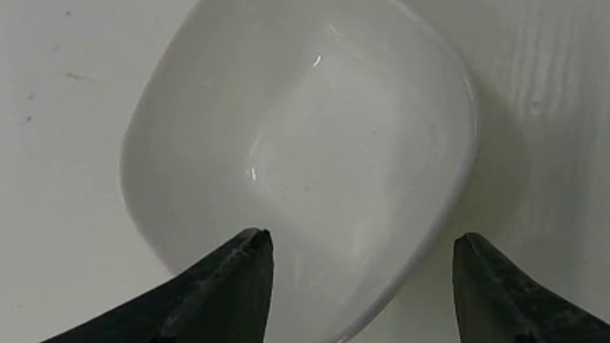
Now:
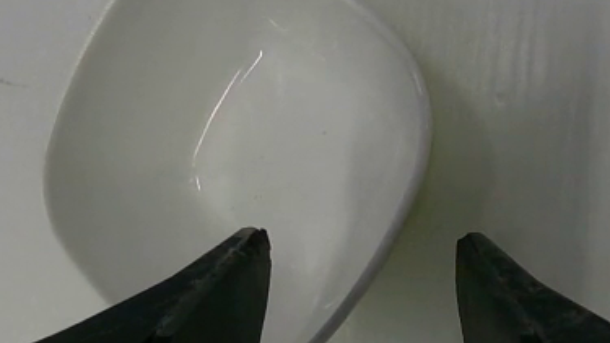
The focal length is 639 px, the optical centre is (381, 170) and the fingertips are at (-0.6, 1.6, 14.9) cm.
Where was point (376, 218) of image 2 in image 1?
[420, 210]
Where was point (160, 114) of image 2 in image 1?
[225, 109]
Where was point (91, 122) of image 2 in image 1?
[167, 114]
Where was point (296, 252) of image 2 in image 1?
[342, 238]
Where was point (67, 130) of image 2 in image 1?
[146, 120]
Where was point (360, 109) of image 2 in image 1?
[408, 111]
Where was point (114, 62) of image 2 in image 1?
[191, 60]
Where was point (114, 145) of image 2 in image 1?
[184, 136]
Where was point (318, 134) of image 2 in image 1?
[367, 132]
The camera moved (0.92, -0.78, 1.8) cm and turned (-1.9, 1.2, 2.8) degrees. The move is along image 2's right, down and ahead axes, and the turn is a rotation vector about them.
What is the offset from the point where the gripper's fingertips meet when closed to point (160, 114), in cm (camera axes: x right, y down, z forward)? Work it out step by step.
Match in image 1: (225, 109)
Lens distortion: small
Corrected for the turn = (225, 109) rotated by (1.9, -1.2, -2.8) degrees = (207, 95)
Disparity in x = 207 − 160 = 47 px
Pixels from centre = 207 − 381 = -174 px
Depth = (focal length × move right − pixels from centre × move ahead) / disparity = (639 × 0.92 − (-174) × 1.8) / 47 = (587.88 − (-313.2)) / 47 = 901.08 / 47 = 19.2 cm
Right of the camera = (x − centre x) × depth / focal length = (160 − 381) × 19.2 / 639 = -6.6 cm
Down from the camera = (y − centre y) × depth / focal length = (114 − 170) × 19.2 / 639 = -1.7 cm
Offset = (right, down, depth) − fingertips = (-6.6, -1.7, 19.2) − (-0.6, 1.6, 14.9) = (-6.0, -3.3, 4.3) cm
Between the fingers? no
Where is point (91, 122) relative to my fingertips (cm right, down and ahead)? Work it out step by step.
Match in image 1: (167, 114)
Lens distortion: small
Corrected for the turn = (167, 114) rotated by (1.9, -1.2, -2.8) degrees = (148, 103)
Disparity in x = 148 − 91 = 57 px
Pixels from centre = 148 − 381 = -233 px
Depth = (focal length × move right − pixels from centre × move ahead) / disparity = (639 × 0.92 − (-233) × 1.8) / 57 = (587.88 − (-419.4)) / 57 = 1007.28 / 57 = 17.7 cm
Right of the camera = (x − centre x) × depth / focal length = (91 − 381) × 17.7 / 639 = -8.0 cm
Down from the camera = (y − centre y) × depth / focal length = (122 − 170) × 17.7 / 639 = -1.3 cm
Offset = (right, down, depth) − fingertips = (-8.0, -1.3, 17.7) − (-0.6, 1.6, 14.9) = (-7.4, -2.9, 2.8) cm
Between the fingers? no
